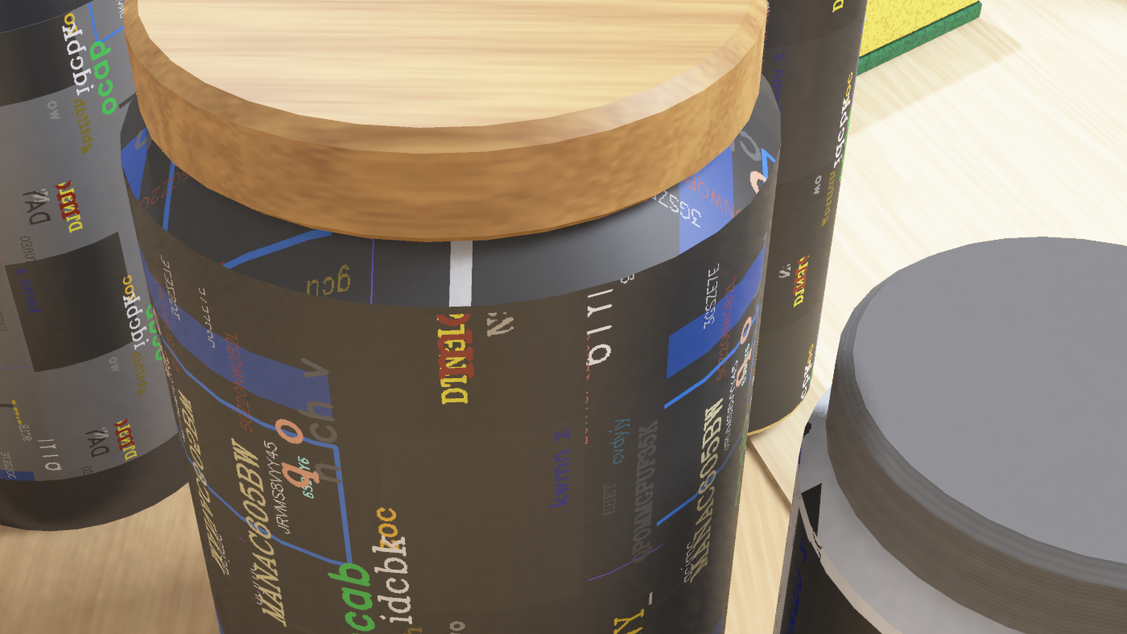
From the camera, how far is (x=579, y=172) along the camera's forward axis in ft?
0.531

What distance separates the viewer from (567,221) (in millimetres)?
165

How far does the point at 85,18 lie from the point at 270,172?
0.110 m

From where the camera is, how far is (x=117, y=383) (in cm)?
29.6

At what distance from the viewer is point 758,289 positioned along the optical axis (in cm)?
19.9

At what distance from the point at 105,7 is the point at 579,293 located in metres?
0.132

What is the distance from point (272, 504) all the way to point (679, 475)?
0.054 meters

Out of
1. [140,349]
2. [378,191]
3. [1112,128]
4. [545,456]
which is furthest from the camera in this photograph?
[1112,128]

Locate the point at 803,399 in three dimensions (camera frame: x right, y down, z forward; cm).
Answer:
(5.6, 1.9, 33.9)

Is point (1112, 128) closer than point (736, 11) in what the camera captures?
No

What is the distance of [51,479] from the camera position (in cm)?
30.4

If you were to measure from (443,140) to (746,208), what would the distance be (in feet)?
0.143

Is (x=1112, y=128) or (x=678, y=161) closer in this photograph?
(x=678, y=161)

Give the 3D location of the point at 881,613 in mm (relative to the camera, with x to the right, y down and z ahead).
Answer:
(40, 37, 182)

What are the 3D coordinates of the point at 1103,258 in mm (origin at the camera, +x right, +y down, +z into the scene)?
(77, -8, 208)

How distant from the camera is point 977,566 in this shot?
170 mm

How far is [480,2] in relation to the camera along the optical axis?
0.590ft

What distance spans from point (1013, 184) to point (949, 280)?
230 millimetres

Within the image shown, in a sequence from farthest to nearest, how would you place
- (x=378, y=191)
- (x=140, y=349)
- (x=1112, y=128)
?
1. (x=1112, y=128)
2. (x=140, y=349)
3. (x=378, y=191)

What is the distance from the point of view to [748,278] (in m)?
0.192

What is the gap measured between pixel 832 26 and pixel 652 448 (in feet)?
0.376

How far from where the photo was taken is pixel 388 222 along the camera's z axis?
0.162 m
